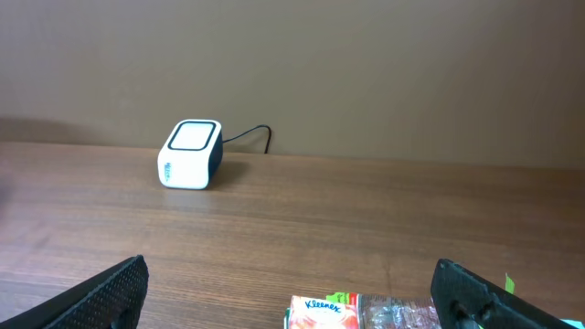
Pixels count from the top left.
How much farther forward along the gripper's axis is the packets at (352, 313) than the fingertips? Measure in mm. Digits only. 95
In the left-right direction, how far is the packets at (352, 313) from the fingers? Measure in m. right by 0.050
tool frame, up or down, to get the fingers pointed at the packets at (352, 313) down
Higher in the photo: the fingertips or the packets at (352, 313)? the fingertips
